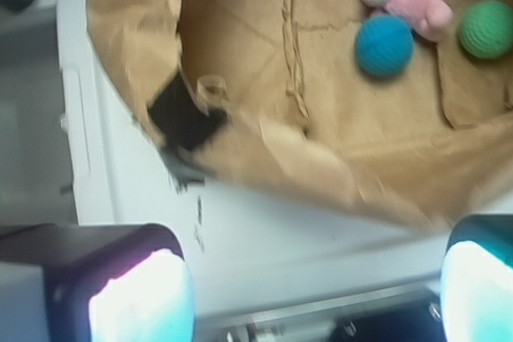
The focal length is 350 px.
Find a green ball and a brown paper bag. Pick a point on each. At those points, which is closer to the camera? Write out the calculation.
Green ball: at (489, 25), depth ≈ 22.6 cm
Brown paper bag: at (223, 32), depth ≈ 25.0 cm
Comparison: 22.6 < 25.0
Answer: green ball
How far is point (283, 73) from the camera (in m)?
0.248
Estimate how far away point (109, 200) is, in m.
0.241
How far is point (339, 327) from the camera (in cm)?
22.7
